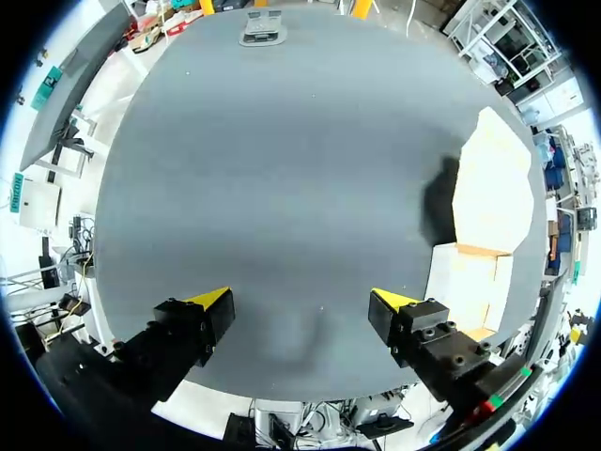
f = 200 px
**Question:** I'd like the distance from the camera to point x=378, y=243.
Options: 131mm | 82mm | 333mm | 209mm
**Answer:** 209mm

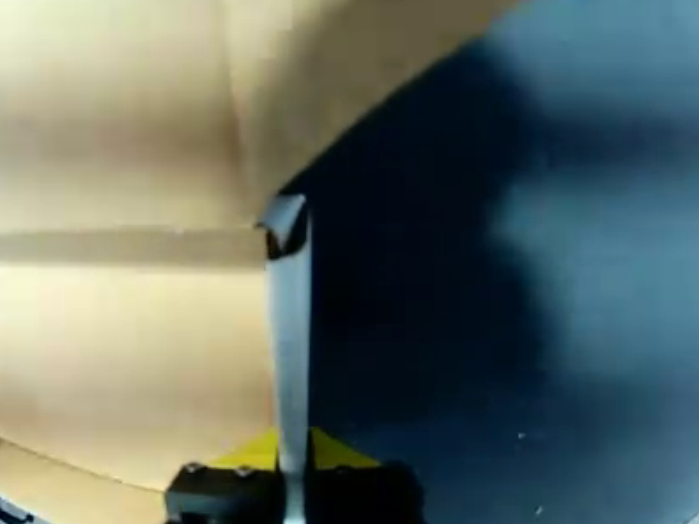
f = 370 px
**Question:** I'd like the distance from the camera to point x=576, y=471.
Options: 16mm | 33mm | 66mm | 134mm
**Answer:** 134mm

